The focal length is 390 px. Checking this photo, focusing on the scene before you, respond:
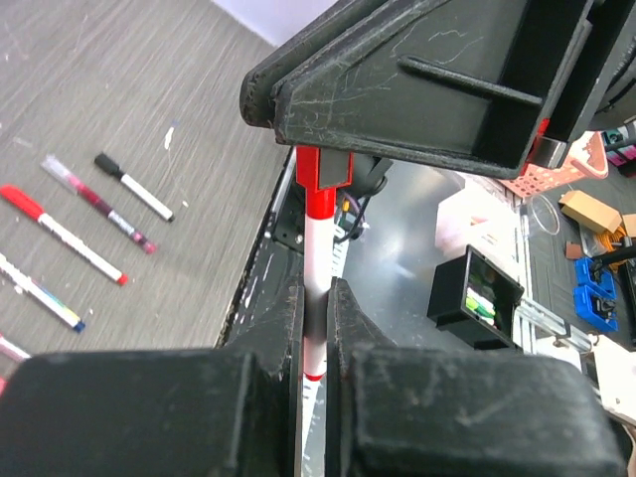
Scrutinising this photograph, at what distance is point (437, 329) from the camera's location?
620mm

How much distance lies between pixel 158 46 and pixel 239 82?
0.120 meters

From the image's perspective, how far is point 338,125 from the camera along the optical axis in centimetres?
9.3

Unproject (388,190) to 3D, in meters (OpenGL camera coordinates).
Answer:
(0.121, 0.087, -0.681)

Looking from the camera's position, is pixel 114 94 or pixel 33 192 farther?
pixel 114 94

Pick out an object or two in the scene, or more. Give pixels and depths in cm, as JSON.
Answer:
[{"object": "red cap", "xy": [321, 167], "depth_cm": 10.6}]

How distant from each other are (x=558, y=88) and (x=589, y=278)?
120.18 inches

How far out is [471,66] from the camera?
0.109 meters

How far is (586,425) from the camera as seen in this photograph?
0.102 ft

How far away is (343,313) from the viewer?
4.10 inches

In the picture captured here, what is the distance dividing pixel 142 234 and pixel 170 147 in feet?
0.404

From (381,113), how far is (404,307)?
0.532 meters

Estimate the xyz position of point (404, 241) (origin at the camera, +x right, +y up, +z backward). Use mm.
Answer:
(145, -3, -656)

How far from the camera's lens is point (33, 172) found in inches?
15.43

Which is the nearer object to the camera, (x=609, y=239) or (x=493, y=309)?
(x=493, y=309)

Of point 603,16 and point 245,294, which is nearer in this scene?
point 603,16

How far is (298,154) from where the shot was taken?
109 millimetres

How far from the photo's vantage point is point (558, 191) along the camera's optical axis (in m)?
3.058
